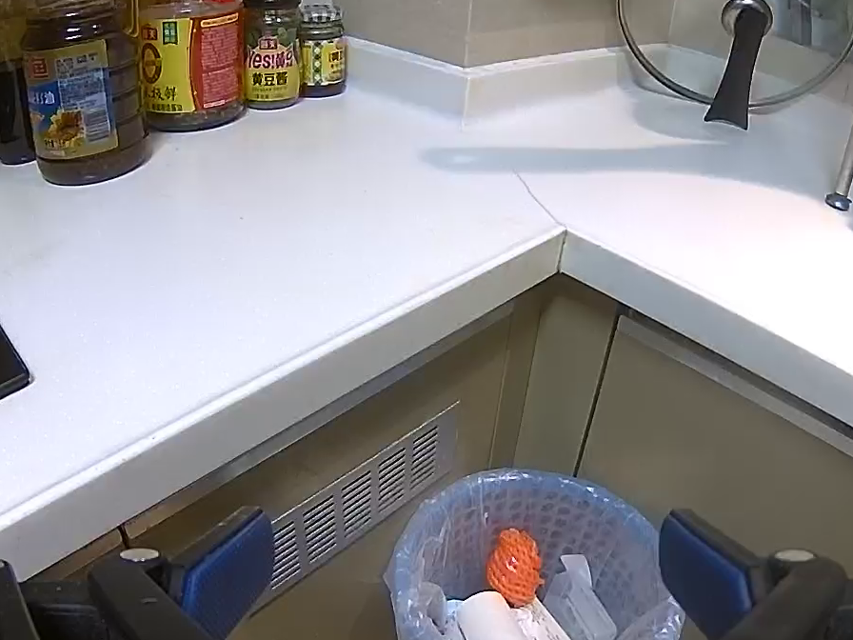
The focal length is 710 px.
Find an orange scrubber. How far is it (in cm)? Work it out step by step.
Pixel: (514, 561)
Edge pixels: (503, 596), (529, 535)
Apparent span = √((529 - 503)² + (596 - 535)²) = 66 px
Real span ≈ 6.4 cm
Distance from the camera = focal length · real span / apparent span = 710 · 6.4 / 66 = 68.8 cm
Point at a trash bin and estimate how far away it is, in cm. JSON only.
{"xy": [446, 544], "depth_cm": 62.2}
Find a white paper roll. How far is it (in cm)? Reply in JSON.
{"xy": [487, 626], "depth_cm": 61.1}
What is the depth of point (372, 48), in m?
0.763
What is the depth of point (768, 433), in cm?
50.6
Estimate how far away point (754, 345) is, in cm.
46.7
